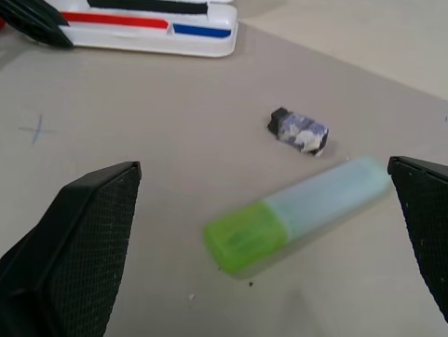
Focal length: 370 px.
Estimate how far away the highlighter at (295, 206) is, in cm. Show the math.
Real size ≈ 2.8 cm
Edge pixels: (286, 188), (309, 234)
Apparent size = √((309 - 286)² + (234 - 188)²) = 51 px
Depth = focal length × real size / apparent size = 370 × 2.8 / 51 = 20.3 cm
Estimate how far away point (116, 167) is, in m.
0.097
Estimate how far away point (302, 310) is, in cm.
16.2
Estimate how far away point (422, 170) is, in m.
0.087
